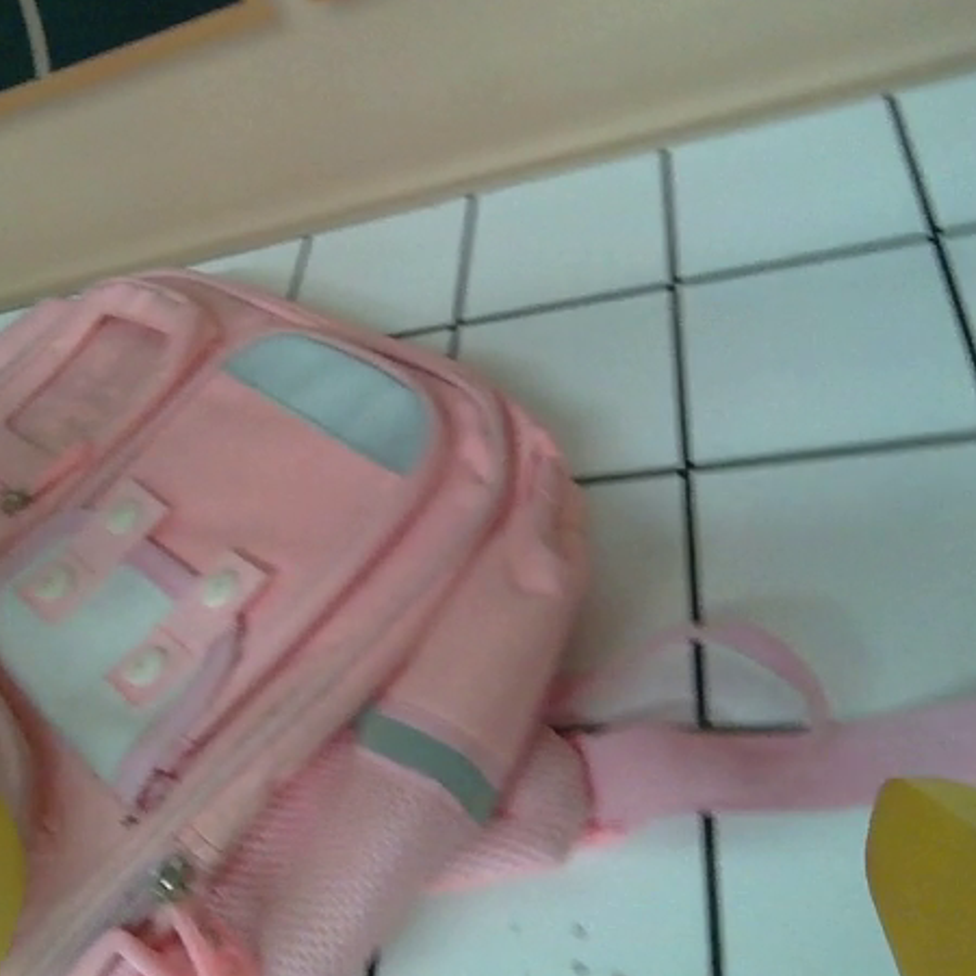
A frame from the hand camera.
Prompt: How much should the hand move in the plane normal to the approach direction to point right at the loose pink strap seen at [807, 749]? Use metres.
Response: Right by 0.11 m; down by 0.10 m.

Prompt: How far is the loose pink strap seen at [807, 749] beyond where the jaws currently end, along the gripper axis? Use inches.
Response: 5 in.

